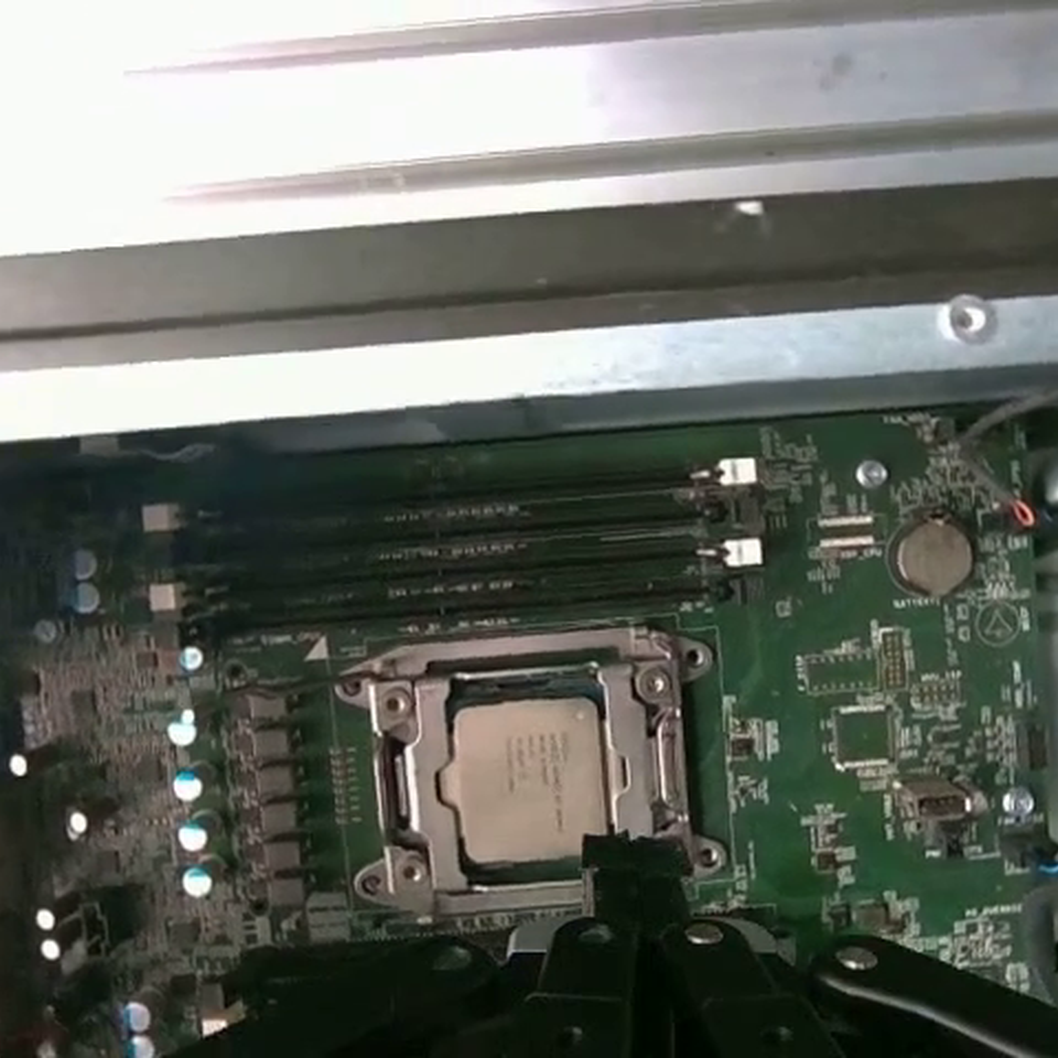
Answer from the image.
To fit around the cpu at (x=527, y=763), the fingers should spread 45 mm.
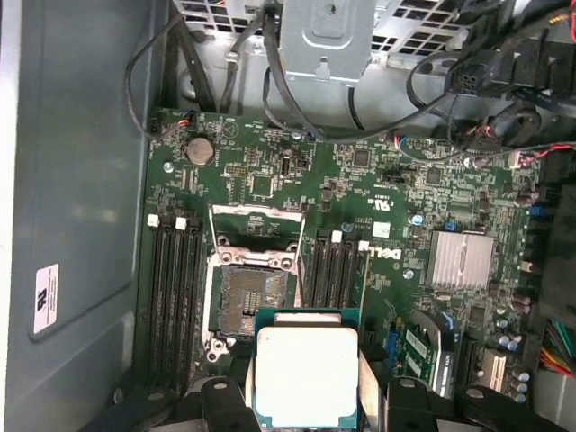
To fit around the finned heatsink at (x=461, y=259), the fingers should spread 46 mm.
